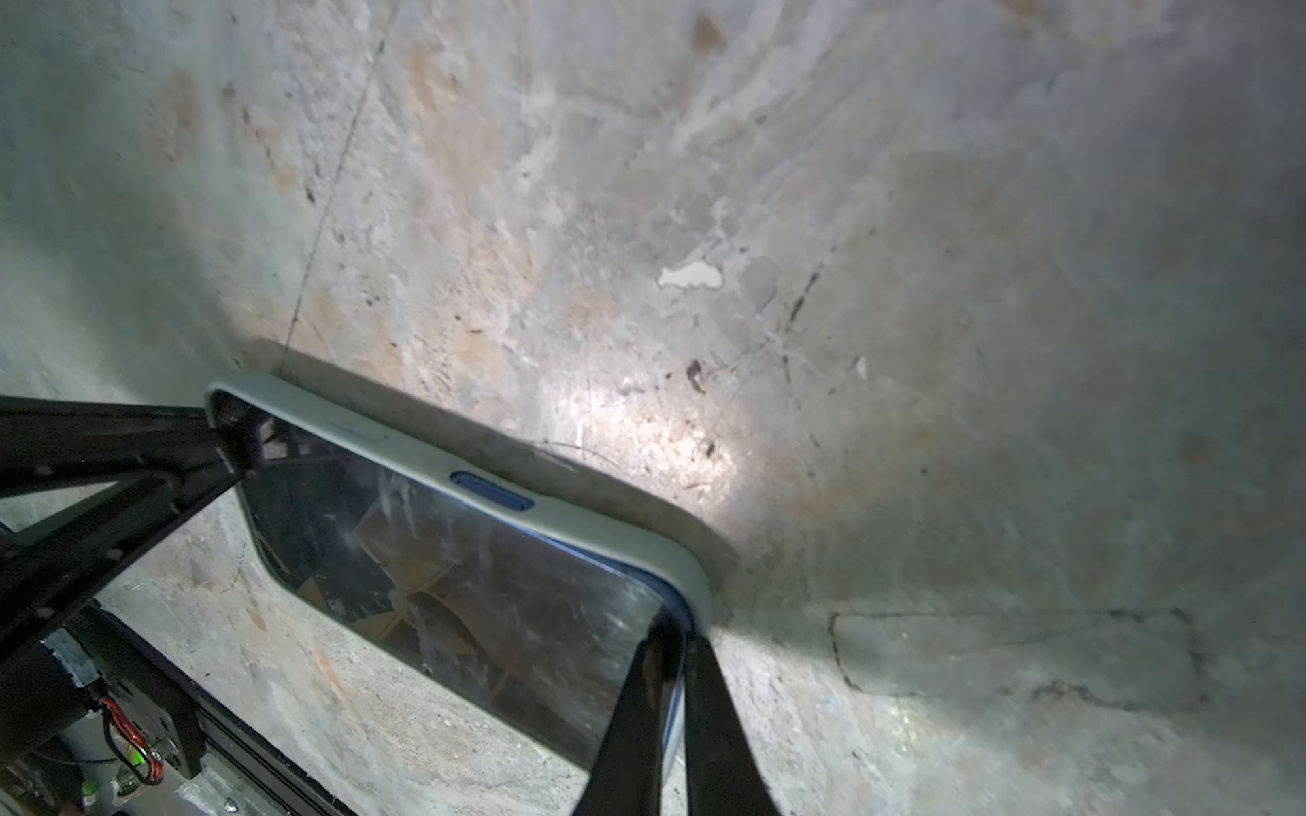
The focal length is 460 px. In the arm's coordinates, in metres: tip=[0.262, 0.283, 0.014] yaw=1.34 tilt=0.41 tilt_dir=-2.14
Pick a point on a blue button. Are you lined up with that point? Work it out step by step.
Blue button: pixel (492, 491)
Where the gripper would land: (687, 618)
Error right in the image: about -0.043 m
Error up in the image: about 0.028 m
Image right, in the arm's axes = (cos(yaw), sin(yaw)) = (cos(1.34), sin(1.34)) = (0.229, 0.973)
Image up, in the arm's axes = (-sin(yaw), cos(yaw)) = (-0.973, 0.229)
Move = error right * image right + error up * image up = -0.043 * (0.229, 0.973) + 0.028 * (-0.973, 0.229) = (-0.037, -0.035) m
Goal = tip + move = (0.262, 0.283) + (-0.037, -0.035) = (0.225, 0.248) m
Distance to move = sqrt((-0.037)^2 + (-0.035)^2) = 0.051 m
Lined up (within 0.02 m)? 0.051 >= 0.02, so no
